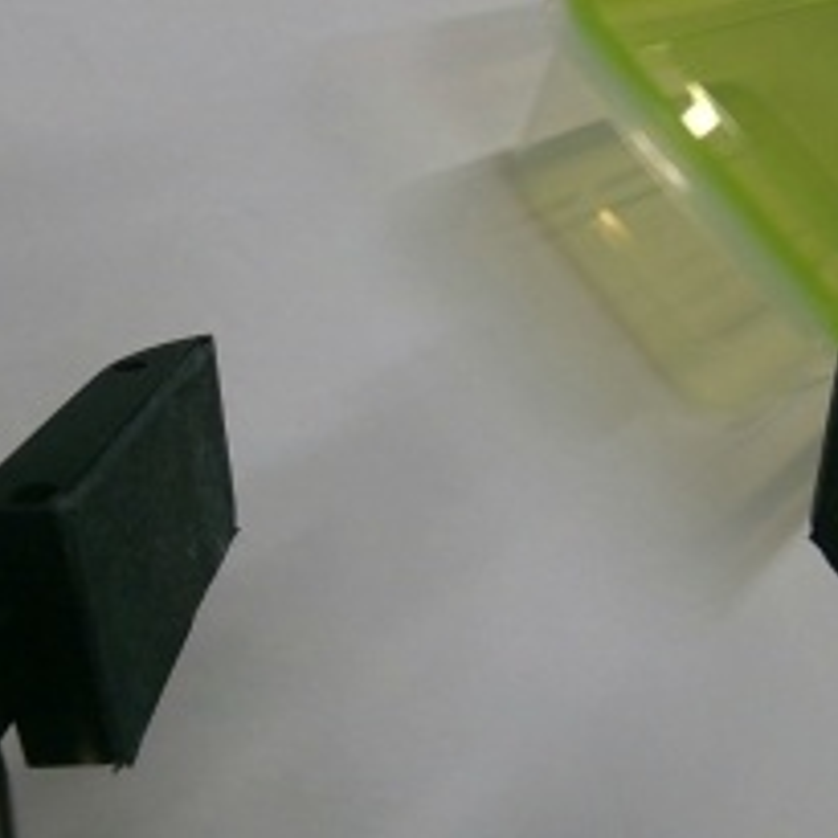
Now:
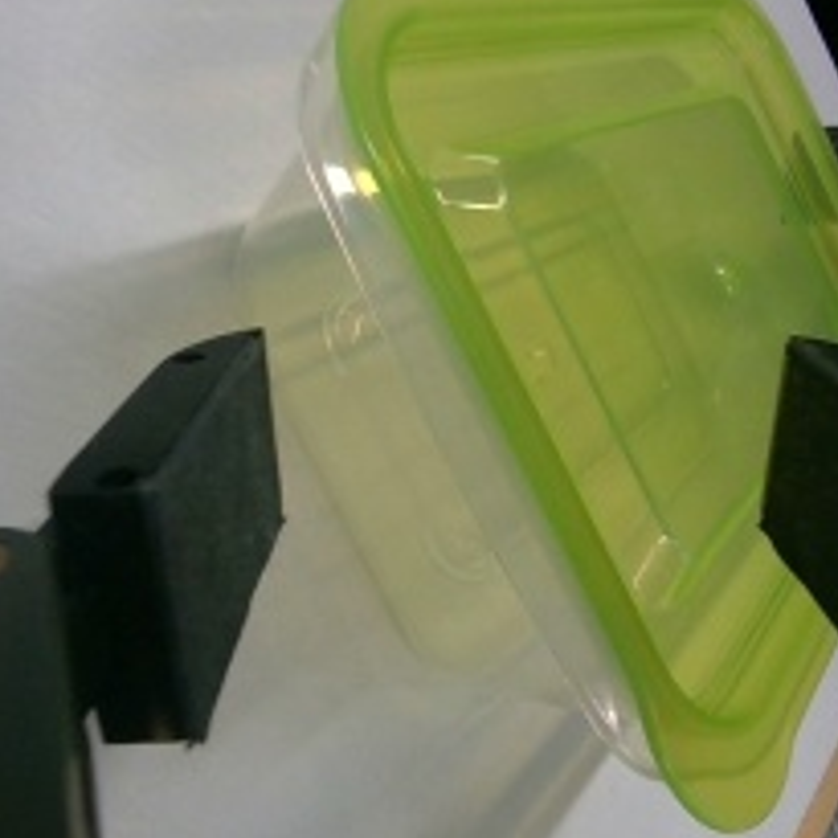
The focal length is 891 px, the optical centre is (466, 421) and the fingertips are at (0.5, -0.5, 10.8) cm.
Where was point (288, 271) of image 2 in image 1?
[550, 169]
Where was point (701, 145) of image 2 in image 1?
[820, 27]
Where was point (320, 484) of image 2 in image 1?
[592, 294]
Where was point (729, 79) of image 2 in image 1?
out of view
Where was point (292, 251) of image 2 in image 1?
[552, 158]
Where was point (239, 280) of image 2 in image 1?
[516, 178]
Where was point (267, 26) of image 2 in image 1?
[507, 35]
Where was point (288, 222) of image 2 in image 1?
[541, 137]
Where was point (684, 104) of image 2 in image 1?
[804, 5]
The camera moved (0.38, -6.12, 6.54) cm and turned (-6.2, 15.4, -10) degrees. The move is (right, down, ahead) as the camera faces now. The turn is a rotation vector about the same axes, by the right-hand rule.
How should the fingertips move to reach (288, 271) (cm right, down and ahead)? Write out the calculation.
In image 1: (550, 169)
Lens distortion: small
With the camera's turn undone = (550, 169) rotated by (6.2, -15.4, 10) degrees = (362, 58)
Shift in y = 58 - 271 = -213 px
Pixels from centre = 58 - 421 = -363 px
Depth = (focal length * move down - pixels from centre * move ahead) / shift = (891 * (-6.12) - (-363) * 6.54) / (-213) = (-5452.92 - (-2374.02)) / (-213) = -3078.9 / (-213) = 14.5 cm
Right of the camera = (x - centre x) * depth / focal length = (288 - 466) * 14.5 / 891 = -2.9 cm
Down from the camera = (y - centre y) * depth / focal length = (271 - 421) * 14.5 / 891 = -2.4 cm
Offset = (right, down, depth) - fingertips = (-2.9, -2.4, 14.5) - (0.5, -0.5, 10.8) = (-3.4, -1.9, 3.7) cm
Between the fingers? no
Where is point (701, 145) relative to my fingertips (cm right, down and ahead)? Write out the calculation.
In image 1: (820, 27)
Lens distortion: small
With the camera's turn undone = (820, 27) rotated by (6.2, -15.4, 10) degrees = (643, -11)
Shift in y = -11 - 145 = -156 px
Pixels from centre = -11 - 421 = -432 px
Depth = (focal length * move down - pixels from centre * move ahead) / shift = (891 * (-6.12) - (-432) * 6.54) / (-156) = (-5452.92 - (-2825.28)) / (-156) = -2627.64 / (-156) = 16.8 cm
Right of the camera = (x - centre x) * depth / focal length = (701 - 466) * 16.8 / 891 = 4.4 cm
Down from the camera = (y - centre y) * depth / focal length = (145 - 421) * 16.8 / 891 = -5.2 cm
Offset = (right, down, depth) - fingertips = (4.4, -5.2, 16.8) - (0.5, -0.5, 10.8) = (3.9, -4.7, 6.0) cm
Between the fingers? no
